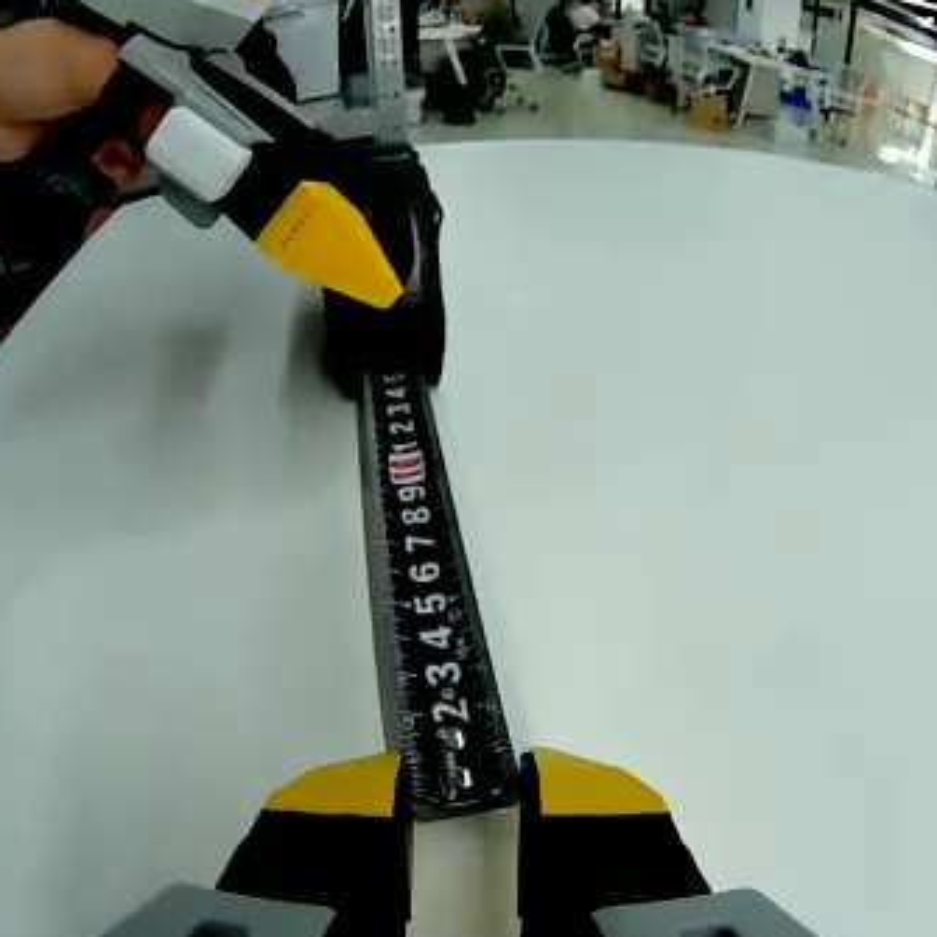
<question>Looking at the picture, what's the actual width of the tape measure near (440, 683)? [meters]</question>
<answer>0.025 m.</answer>
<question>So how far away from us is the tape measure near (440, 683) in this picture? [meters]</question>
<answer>0.125 m.</answer>
